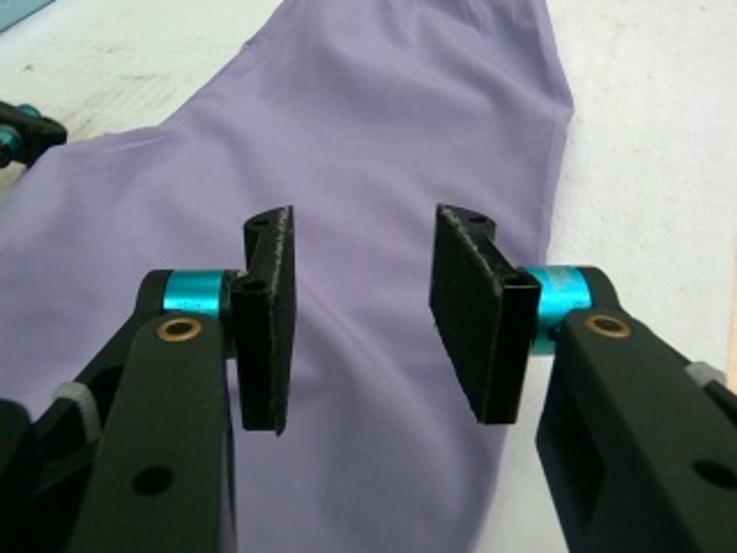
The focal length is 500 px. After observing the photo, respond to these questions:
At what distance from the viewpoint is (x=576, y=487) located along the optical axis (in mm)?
71

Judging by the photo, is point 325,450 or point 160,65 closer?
point 325,450

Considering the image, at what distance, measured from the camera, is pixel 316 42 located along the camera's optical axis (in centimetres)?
27.9

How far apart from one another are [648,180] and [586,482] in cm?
18.0

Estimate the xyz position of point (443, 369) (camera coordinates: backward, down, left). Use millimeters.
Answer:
(-168, 31, -24)

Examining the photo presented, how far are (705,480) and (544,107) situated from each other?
8.11 inches

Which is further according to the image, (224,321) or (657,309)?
(657,309)

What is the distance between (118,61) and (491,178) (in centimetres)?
31.7

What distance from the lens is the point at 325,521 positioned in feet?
0.462

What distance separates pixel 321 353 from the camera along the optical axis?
6.89 inches

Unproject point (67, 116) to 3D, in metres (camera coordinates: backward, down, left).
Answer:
(-0.325, -0.110, 0.207)

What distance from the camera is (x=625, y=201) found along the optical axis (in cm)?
20.8

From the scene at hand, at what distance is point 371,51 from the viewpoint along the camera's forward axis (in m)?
0.269

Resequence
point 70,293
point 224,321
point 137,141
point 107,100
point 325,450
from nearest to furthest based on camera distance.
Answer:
point 224,321, point 325,450, point 70,293, point 137,141, point 107,100

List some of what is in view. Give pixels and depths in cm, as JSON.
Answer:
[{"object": "shorts", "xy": [355, 139], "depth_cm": 25.4}]

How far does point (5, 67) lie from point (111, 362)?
18.59 inches

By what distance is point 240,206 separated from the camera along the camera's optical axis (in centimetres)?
23.7

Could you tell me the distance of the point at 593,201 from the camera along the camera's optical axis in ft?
0.689
